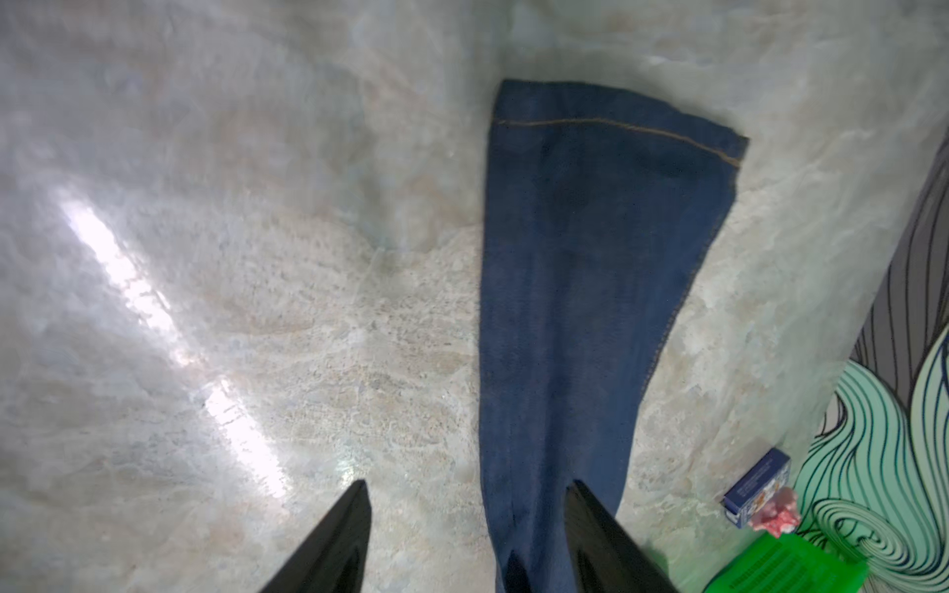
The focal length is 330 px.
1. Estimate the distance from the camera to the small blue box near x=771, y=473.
approx. 39.8 centimeters
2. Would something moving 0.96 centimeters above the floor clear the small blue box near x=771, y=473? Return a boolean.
false
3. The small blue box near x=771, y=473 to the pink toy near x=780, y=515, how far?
approx. 7.9 centimeters
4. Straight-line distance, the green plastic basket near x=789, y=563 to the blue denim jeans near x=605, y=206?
approx. 70.2 centimeters
